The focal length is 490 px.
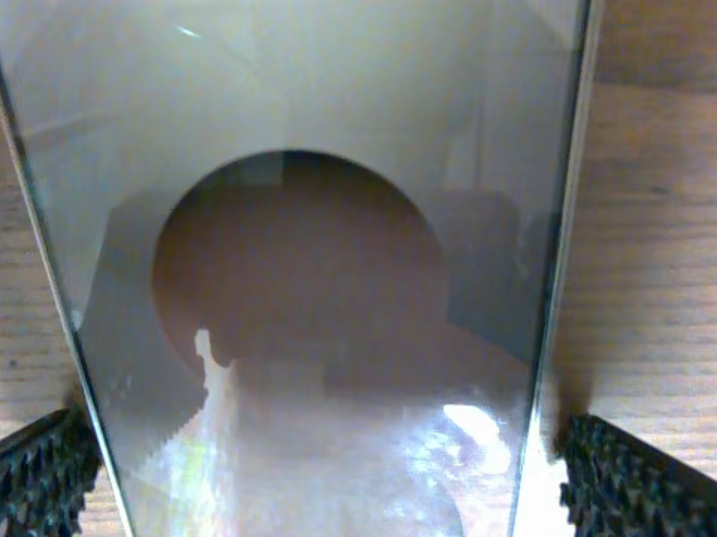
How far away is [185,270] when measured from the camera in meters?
0.075

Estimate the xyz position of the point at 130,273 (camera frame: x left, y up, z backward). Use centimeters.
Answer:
(3.6, -0.1, -7.4)

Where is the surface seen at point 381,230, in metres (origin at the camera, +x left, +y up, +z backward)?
(-0.003, 0.006, -0.074)

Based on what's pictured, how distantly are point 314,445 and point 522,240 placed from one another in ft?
0.169

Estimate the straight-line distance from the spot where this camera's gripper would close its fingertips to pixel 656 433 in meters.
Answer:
0.065

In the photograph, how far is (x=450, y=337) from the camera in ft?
0.268

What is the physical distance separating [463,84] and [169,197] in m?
0.044

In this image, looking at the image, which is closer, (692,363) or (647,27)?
(647,27)

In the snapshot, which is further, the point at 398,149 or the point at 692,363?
the point at 692,363

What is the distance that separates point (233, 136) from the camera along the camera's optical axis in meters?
0.067

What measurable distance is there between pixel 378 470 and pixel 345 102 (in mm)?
67

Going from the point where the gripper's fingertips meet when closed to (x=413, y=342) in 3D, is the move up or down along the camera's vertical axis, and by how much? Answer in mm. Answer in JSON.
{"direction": "up", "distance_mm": 21}

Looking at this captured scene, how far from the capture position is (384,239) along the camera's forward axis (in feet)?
0.243

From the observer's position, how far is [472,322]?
0.081 meters

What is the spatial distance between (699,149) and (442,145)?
0.042 meters

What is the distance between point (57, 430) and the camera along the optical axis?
0.080 metres

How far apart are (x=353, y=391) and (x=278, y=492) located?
2.8 cm

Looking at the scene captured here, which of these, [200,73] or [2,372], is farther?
[2,372]

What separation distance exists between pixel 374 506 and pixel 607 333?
0.056 meters

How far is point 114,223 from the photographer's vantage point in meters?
0.071

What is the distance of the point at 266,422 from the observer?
3.42 inches

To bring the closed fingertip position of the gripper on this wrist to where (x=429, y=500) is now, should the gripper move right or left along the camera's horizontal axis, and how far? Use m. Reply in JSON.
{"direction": "right", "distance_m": 0.019}

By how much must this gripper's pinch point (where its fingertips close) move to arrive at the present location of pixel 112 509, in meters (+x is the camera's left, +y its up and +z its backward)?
(0.049, -0.019, -0.008)

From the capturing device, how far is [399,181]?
0.071 metres

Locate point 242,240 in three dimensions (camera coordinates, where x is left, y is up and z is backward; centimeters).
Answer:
(1.8, 0.4, -7.3)
